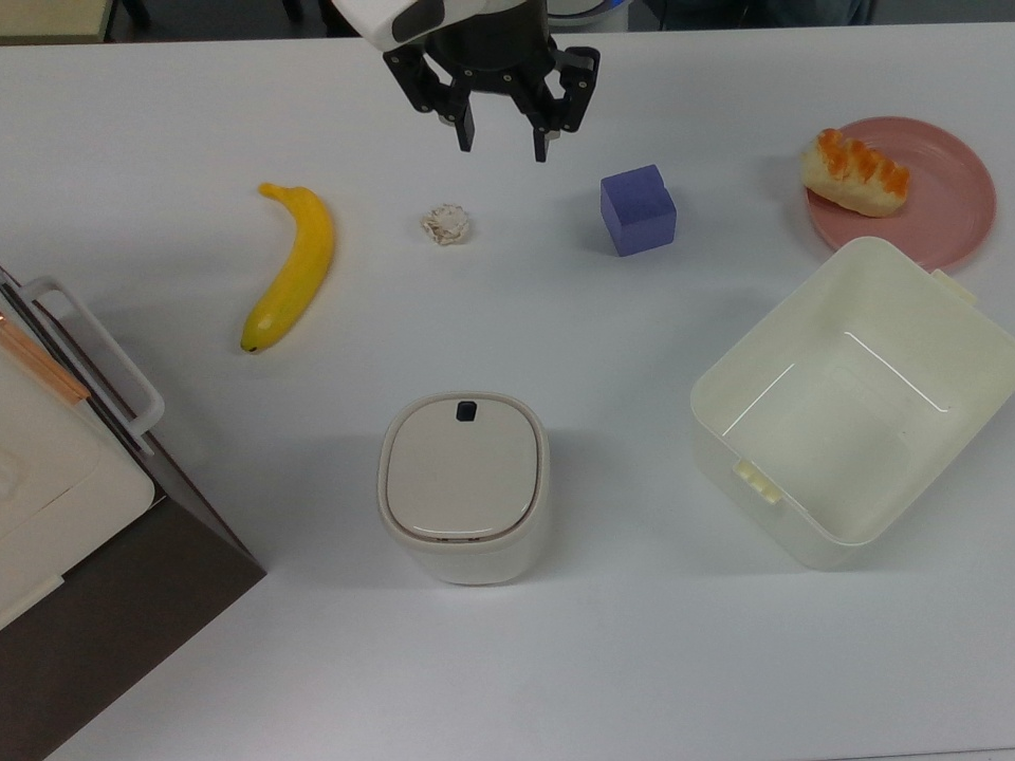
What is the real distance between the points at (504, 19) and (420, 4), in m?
0.06
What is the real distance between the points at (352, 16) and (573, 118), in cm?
18.5
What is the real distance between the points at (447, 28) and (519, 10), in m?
0.04
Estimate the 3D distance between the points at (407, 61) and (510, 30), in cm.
10.1
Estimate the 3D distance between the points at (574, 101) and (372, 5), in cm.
17.0
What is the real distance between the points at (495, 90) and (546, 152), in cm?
7.4
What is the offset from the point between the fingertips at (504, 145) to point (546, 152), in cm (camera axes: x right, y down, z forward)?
3.2, 0.8, -0.9
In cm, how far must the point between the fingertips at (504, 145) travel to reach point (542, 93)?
7.2
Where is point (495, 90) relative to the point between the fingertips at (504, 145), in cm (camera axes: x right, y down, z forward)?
0.4, -1.9, -7.3
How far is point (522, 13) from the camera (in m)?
0.55
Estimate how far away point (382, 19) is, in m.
0.49
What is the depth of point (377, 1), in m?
0.49
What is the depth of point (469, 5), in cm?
51.4
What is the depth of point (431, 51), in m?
0.61
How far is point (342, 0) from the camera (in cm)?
49.7
